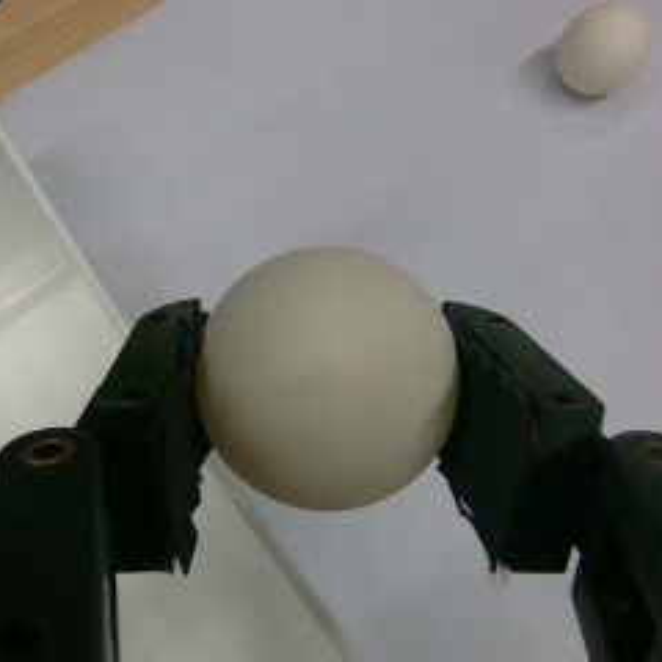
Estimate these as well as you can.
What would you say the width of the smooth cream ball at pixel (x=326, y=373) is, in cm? 3.9 centimeters
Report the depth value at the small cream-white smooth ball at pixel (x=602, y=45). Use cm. 26.6 centimeters
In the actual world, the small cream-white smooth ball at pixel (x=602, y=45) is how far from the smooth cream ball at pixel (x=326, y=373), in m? 0.269 meters
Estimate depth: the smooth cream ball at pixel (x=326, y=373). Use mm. 81 millimeters
